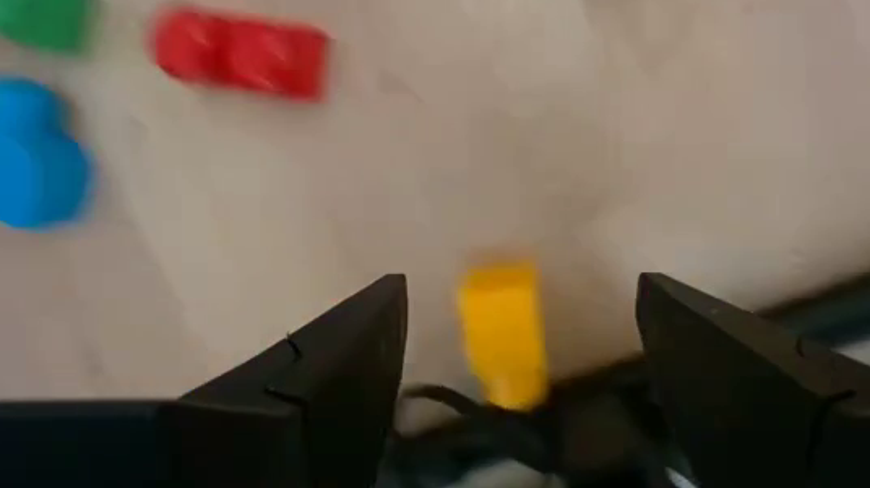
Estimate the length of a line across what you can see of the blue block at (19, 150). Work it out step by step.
Physical size ≈ 6.8 cm
Endpoints: (19, 78), (19, 227)
Size in the image = 227 - 78 = 149 px
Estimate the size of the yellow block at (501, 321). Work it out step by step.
Physical size ≈ 6.2 cm
Endpoints: (496, 264), (509, 409)
Size in the image = √((509 - 496)² + (409 - 264)²) = 146 px
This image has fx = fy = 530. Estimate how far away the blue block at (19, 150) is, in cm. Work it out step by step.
Distance = focal length · physical size / size in the image = 530 · 6.8 / 149 = 24.2 cm
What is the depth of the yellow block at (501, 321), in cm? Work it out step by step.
Distance = focal length · physical size / size in the image = 530 · 6.2 / 146 = 22.5 cm
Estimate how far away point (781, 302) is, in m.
0.228
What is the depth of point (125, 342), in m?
0.269
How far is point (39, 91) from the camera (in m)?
0.237
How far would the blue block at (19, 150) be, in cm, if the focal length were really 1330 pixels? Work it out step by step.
Distance = focal length · physical size / size in the image = 1330 · 6.8 / 149 = 60.7 cm
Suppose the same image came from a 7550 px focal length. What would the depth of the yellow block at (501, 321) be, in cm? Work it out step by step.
Distance = focal length · physical size / size in the image = 7550 · 6.2 / 146 = 320.6 cm
